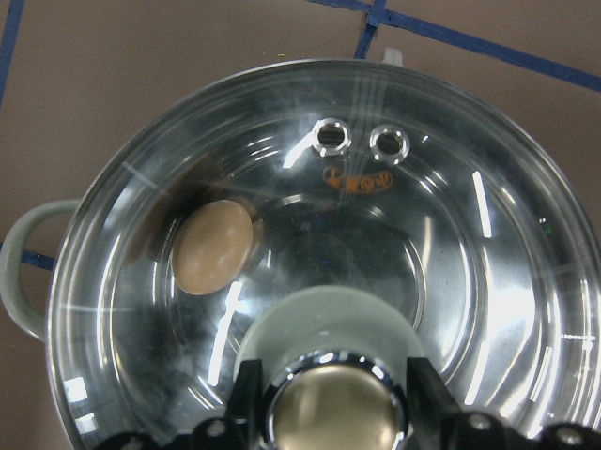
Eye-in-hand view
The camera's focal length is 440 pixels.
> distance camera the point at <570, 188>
~18.2 cm
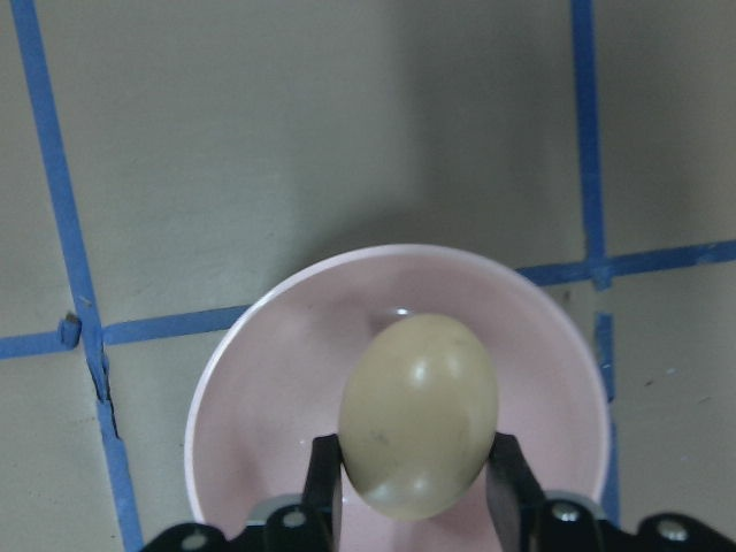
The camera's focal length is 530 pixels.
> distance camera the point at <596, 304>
~25.4 cm
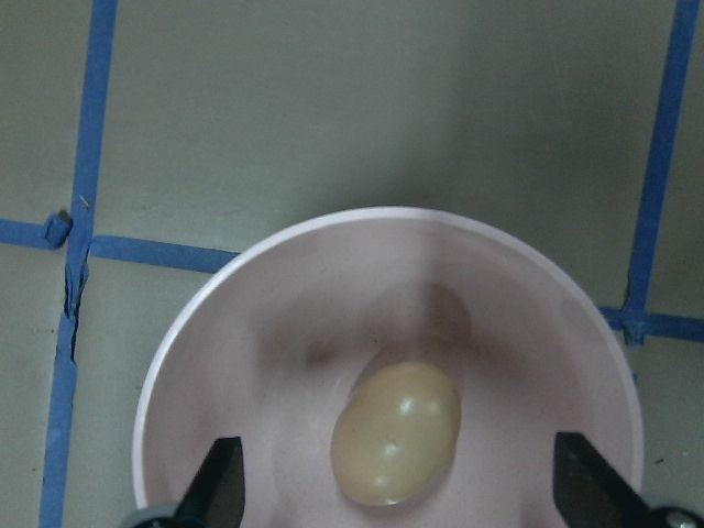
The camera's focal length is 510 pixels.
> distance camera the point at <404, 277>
~19.4 cm
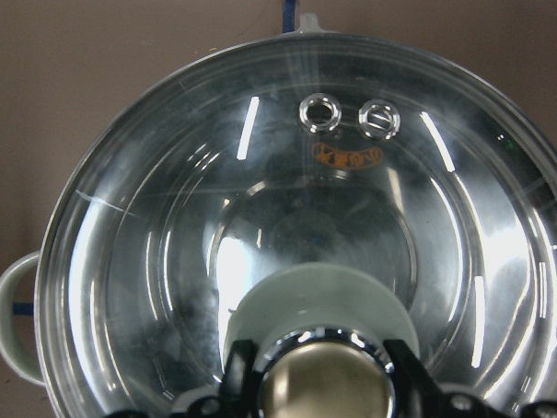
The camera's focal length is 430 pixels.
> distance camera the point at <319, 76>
~18.9 cm
